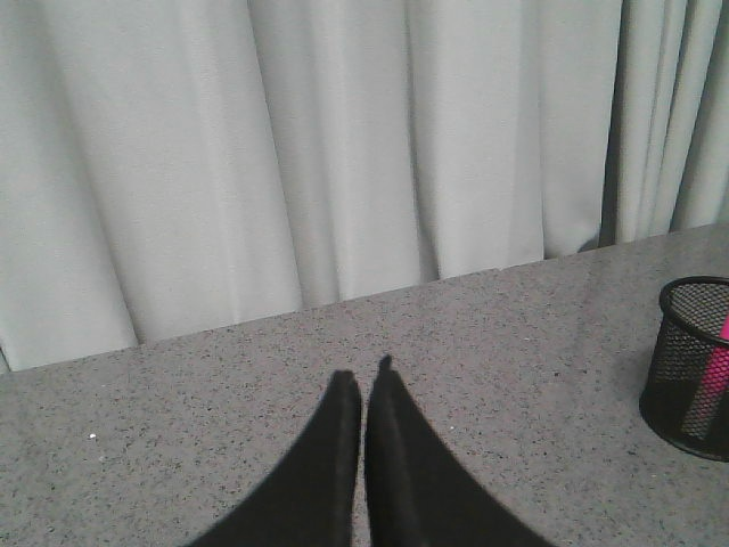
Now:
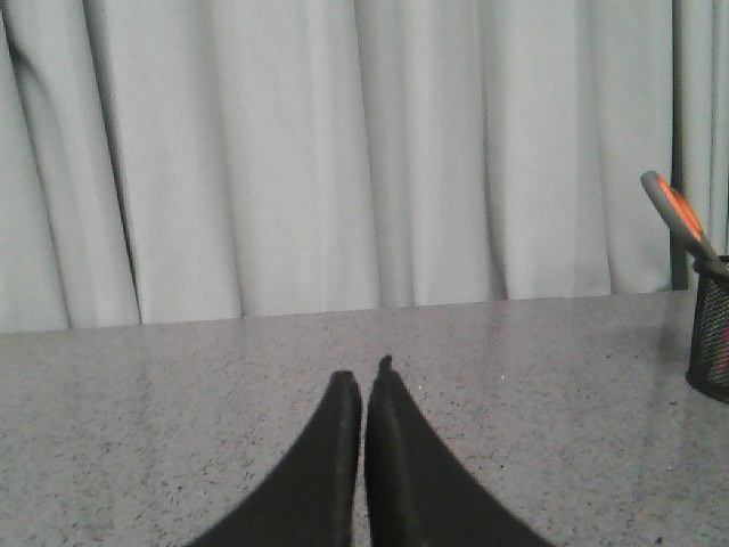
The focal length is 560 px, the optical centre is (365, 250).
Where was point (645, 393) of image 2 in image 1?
[599, 438]
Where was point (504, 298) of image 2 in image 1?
[434, 273]
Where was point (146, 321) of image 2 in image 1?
[13, 360]
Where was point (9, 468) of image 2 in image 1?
out of view
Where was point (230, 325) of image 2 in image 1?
[122, 357]
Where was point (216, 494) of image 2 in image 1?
out of view
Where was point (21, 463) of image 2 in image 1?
out of view
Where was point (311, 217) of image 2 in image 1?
[209, 215]
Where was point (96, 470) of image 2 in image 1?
out of view
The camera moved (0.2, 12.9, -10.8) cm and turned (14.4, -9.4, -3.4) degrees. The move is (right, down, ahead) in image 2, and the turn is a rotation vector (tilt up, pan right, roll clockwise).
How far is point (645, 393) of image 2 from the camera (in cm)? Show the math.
In image 1: (599, 438)
Lens distortion: small
Corrected for the turn = (599, 438) rotated by (-14.4, 9.4, 3.4) degrees = (741, 663)
Shift in y = 663 - 393 = 270 px
Pixels from centre = 663 - 250 = 413 px
Depth = (focal length * move down - pixels from centre * move ahead) / shift = (560 * 12.9 - 413 * (-10.8)) / 270 = (7224 - (-4460.4)) / 270 = 11684.4 / 270 = 43.3 cm
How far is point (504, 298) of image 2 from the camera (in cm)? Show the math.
In image 1: (434, 273)
Lens distortion: small
Corrected for the turn = (434, 273) rotated by (-14.4, 9.4, 3.4) degrees = (530, 430)
Shift in y = 430 - 298 = 132 px
Pixels from centre = 430 - 250 = 180 px
Depth = (focal length * move down - pixels from centre * move ahead) / shift = (560 * 12.9 - 180 * (-10.8)) / 132 = (7224 - (-1944)) / 132 = 9168 / 132 = 69.5 cm
